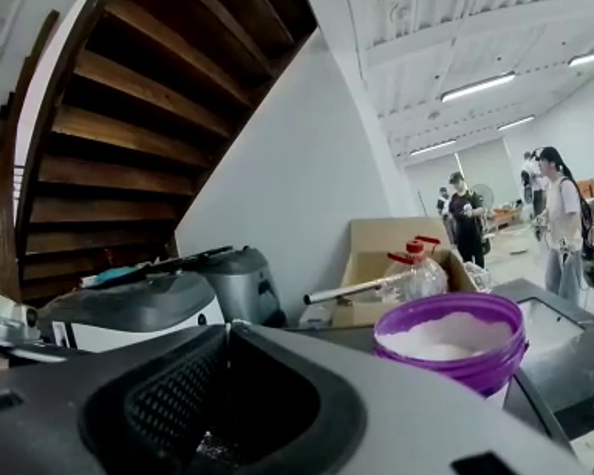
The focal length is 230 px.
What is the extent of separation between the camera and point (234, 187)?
169.1cm

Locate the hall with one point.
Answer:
(556, 212)

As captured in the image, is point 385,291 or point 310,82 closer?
point 385,291

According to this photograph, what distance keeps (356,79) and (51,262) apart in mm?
2865

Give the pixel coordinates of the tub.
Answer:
(450, 342)

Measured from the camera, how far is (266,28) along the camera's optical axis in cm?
114.0

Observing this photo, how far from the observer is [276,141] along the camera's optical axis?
157.9cm

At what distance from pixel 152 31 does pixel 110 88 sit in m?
0.326

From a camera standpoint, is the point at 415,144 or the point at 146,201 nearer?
the point at 146,201

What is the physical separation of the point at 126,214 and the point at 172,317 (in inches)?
47.19

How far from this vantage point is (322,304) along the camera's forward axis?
1.417 m

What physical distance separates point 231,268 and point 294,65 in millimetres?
1494

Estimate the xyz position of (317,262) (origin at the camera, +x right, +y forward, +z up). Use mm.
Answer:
(144, 1644, -168)

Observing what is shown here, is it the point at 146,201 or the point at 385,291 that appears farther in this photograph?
the point at 146,201

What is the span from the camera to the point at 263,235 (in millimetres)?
1699

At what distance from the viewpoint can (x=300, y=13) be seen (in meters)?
1.211

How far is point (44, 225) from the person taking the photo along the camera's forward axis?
0.837 m

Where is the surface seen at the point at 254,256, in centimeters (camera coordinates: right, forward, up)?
(-24.5, 137.1, -11.2)

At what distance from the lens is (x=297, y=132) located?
1.548m
